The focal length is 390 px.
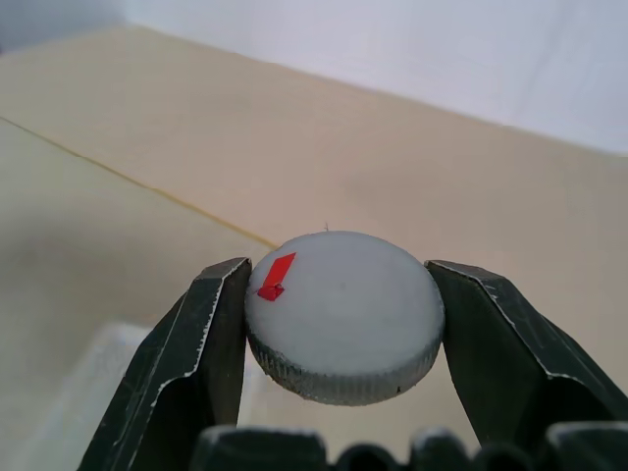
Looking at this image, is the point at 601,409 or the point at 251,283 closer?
the point at 601,409

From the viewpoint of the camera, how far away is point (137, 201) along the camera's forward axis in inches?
14.37

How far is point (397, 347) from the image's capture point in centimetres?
7.8

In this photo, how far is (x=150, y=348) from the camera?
0.06 m

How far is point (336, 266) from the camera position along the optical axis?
0.10 metres

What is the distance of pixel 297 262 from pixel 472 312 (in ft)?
0.14

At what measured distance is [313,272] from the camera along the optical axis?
9.4 centimetres

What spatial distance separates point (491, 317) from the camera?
2.73 inches

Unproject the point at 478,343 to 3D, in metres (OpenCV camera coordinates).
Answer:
(0.032, 0.021, 0.074)

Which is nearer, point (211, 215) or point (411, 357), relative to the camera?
point (411, 357)

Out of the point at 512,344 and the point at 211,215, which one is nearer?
the point at 512,344

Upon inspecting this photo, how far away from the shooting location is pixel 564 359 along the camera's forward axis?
60 mm

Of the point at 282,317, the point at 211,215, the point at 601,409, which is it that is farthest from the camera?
the point at 211,215

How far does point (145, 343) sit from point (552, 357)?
0.217ft

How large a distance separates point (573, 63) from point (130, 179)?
0.51m

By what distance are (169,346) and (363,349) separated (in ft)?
0.12

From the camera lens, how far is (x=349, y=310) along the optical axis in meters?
0.08

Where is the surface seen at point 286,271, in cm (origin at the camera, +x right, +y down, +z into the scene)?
(-0.6, 0.9, 9.5)

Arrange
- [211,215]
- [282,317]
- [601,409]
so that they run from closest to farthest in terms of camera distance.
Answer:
[601,409], [282,317], [211,215]

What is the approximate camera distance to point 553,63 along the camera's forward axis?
452mm

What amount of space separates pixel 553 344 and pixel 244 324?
0.195ft

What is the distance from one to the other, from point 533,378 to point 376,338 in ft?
0.10

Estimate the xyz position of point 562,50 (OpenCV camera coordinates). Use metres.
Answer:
(0.293, -0.214, 0.441)
